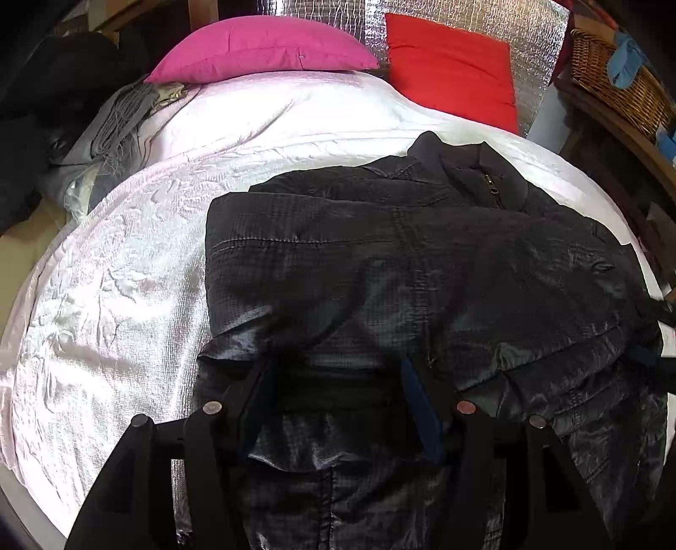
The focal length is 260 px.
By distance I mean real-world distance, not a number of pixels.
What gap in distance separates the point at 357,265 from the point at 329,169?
0.179 meters

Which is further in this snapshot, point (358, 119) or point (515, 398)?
point (358, 119)

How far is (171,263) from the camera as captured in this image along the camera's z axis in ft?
0.712

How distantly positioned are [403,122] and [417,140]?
0.369 ft

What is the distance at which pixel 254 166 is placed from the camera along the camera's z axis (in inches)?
12.14

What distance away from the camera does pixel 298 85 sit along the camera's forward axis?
33.2cm

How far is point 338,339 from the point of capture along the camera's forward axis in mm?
122

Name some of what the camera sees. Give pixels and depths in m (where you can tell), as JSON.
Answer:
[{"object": "wicker basket", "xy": [596, 65]}, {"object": "large dark quilted jacket", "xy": [402, 270], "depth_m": 0.140}, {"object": "white bedspread", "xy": [118, 296], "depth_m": 0.201}, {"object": "red pillow", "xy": [452, 71]}, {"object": "pink pillow", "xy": [262, 46]}, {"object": "silver foil panel", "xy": [527, 38]}]

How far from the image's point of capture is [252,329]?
11.7 centimetres

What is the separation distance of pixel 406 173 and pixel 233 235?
0.208 meters

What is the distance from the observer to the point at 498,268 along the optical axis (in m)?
0.156

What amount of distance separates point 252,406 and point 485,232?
7.42 inches

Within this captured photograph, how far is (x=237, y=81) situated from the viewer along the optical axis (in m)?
0.327

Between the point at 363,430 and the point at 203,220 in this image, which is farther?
the point at 203,220

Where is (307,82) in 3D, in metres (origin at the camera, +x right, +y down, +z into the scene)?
(-0.049, -0.349, 0.333)

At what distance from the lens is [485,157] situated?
296 mm

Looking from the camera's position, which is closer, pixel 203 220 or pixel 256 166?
pixel 203 220

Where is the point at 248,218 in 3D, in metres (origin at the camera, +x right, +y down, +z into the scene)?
(-0.057, -0.046, 0.156)
